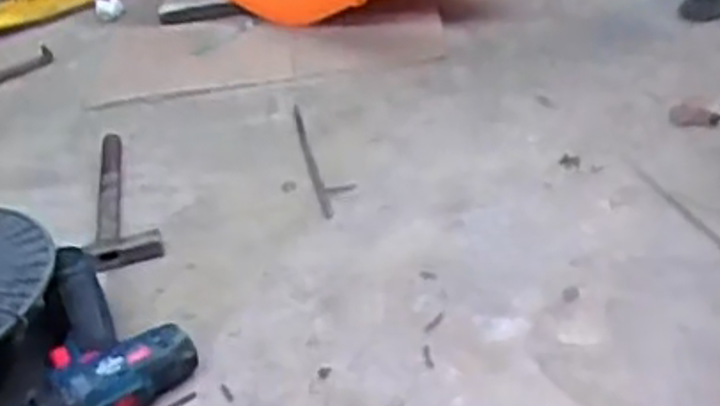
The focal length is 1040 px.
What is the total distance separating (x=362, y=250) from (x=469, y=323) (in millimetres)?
156

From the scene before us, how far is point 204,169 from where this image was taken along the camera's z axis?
1.266 metres

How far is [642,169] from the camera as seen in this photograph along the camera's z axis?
1.166 metres

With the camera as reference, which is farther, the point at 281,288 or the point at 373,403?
the point at 281,288

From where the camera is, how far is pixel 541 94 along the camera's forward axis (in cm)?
140.3

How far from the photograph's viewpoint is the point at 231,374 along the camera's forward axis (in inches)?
35.60

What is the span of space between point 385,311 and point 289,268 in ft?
0.400

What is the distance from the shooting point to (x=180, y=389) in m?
0.882

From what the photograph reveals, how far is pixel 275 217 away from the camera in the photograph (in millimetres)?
1145

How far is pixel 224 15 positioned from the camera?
1.694 meters

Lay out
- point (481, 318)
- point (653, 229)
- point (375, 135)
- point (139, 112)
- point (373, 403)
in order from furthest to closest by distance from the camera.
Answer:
1. point (139, 112)
2. point (375, 135)
3. point (653, 229)
4. point (481, 318)
5. point (373, 403)

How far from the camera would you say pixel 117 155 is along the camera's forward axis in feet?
4.066

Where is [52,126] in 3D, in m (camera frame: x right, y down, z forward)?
(-0.428, -0.106, 1.437)

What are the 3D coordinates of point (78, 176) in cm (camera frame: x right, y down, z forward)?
(-34.2, -3.2, 125.7)

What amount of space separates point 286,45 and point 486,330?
0.753 m

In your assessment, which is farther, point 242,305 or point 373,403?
point 242,305

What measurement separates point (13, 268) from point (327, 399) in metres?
0.288

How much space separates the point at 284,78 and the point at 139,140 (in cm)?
25.3

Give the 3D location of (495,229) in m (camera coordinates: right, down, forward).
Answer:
(0.139, 0.027, 1.078)

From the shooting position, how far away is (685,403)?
84.3cm

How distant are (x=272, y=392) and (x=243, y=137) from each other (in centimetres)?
51.1

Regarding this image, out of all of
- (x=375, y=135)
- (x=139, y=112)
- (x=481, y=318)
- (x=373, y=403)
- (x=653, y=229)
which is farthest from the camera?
(x=139, y=112)

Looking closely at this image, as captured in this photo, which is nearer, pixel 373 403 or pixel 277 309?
pixel 373 403
